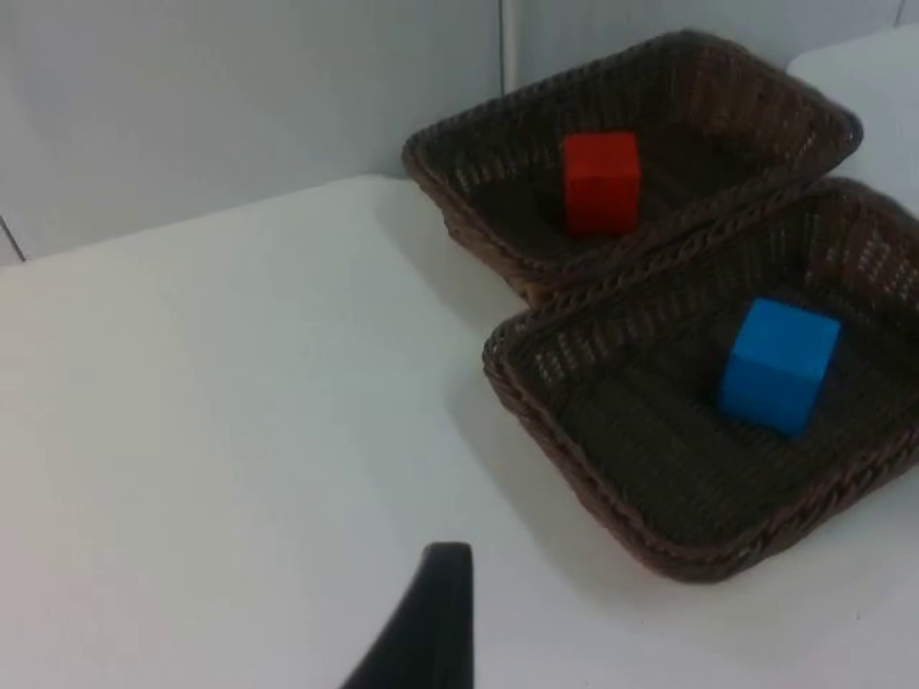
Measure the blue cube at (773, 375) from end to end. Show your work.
Actual span ≈ 7.0 cm
Endpoints: (757, 422), (797, 308)
Apparent span = √((797 − 757)² + (422 − 308)²) = 121 px
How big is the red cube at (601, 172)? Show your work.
Actual span ≈ 6.9 cm
Endpoints: (600, 134), (604, 233)
Apparent span = √((604 − 600)² + (233 − 134)²) = 99 px
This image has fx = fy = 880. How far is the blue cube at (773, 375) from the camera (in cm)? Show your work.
Distance from the camera = focal length × actual span ÷ apparent span = 880 × 7.0 ÷ 121 = 50.9 cm
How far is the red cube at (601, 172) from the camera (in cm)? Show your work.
Distance from the camera = focal length × actual span ÷ apparent span = 880 × 6.9 ÷ 99 = 61.3 cm
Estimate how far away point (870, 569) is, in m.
0.475
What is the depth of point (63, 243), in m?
0.677
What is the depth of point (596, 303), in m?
0.536
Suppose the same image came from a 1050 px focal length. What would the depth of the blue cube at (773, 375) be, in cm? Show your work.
Distance from the camera = focal length × actual span ÷ apparent span = 1050 × 7.0 ÷ 121 = 60.7 cm
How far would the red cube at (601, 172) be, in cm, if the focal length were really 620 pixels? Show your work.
Distance from the camera = focal length × actual span ÷ apparent span = 620 × 6.9 ÷ 99 = 43.2 cm
